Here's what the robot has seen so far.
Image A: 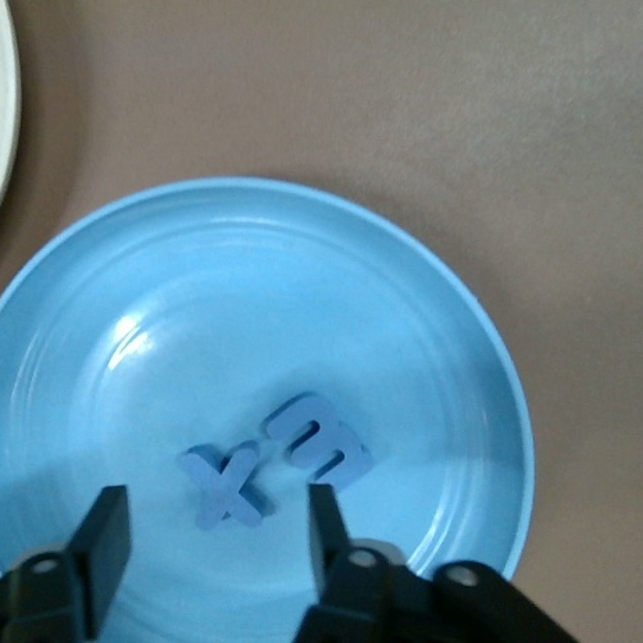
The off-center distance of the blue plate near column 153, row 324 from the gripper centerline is 1.0 in left.
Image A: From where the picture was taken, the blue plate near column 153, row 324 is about 7.7 in away.
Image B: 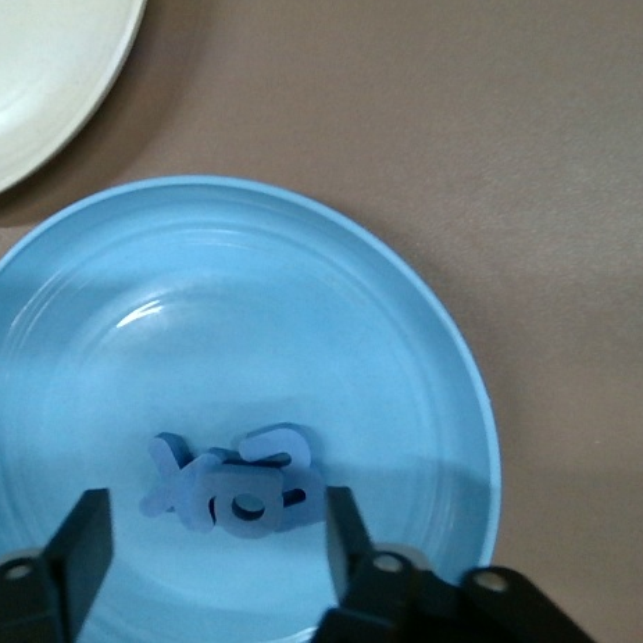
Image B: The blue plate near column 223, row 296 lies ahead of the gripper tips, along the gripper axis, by 1.3 in.
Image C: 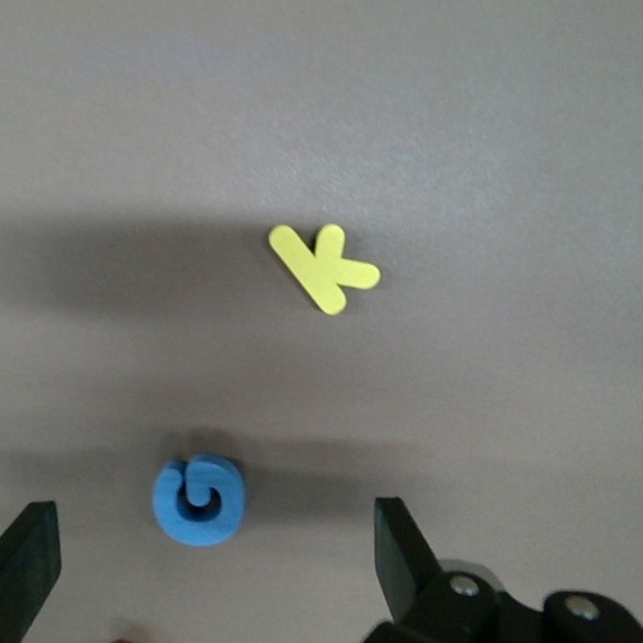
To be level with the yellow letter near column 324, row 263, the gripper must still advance 0.7 in.
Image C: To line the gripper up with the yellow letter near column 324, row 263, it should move 1.3 in right and 2.9 in up.
